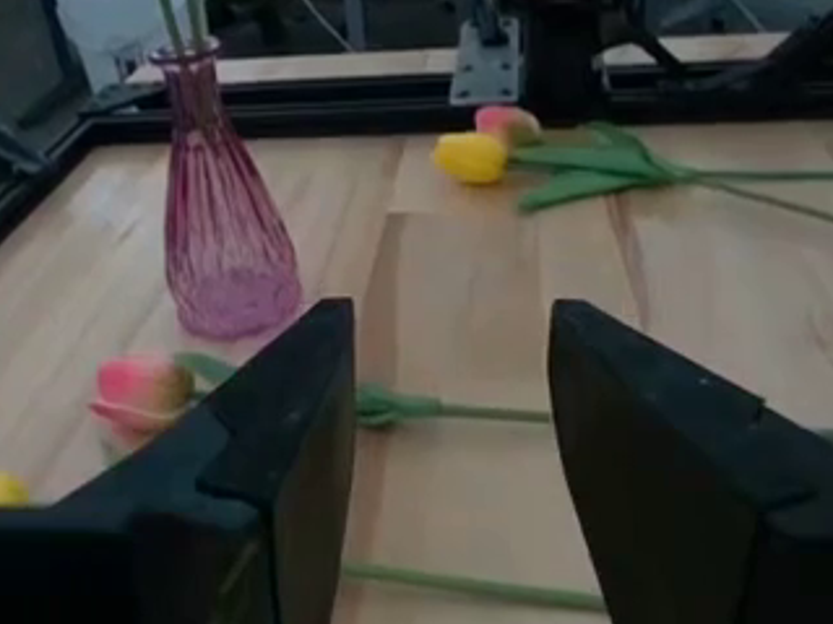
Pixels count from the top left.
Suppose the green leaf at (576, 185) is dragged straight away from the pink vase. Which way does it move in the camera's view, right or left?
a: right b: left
a
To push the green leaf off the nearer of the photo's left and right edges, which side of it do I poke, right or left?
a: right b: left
b
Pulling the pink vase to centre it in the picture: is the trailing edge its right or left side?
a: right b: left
b
